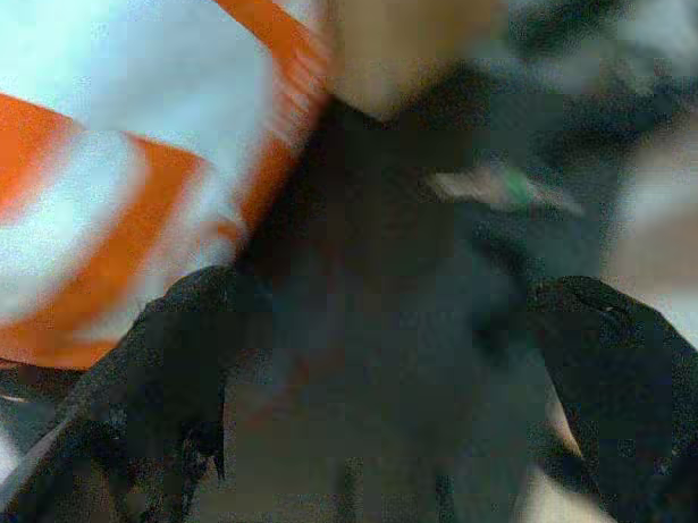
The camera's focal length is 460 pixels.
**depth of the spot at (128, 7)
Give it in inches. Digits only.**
6.8

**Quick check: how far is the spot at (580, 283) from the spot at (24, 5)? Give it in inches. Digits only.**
7.3

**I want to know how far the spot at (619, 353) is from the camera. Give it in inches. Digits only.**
2.9

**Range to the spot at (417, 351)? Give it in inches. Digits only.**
11.1

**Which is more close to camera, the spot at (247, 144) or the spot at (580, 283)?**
spot at (580, 283)

